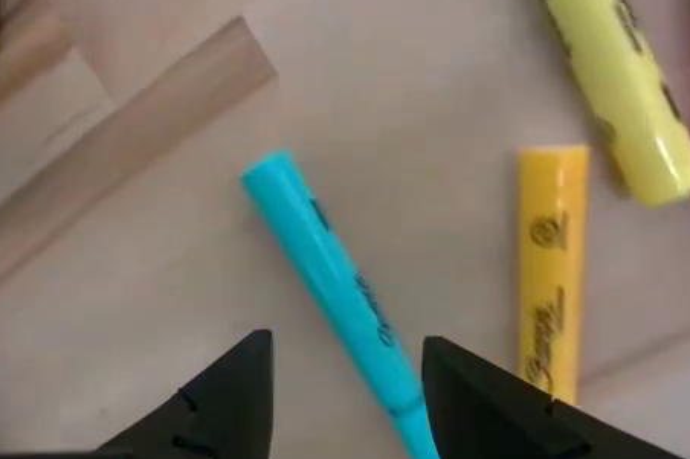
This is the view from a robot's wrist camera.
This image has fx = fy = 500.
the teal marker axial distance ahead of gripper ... 48 millimetres.
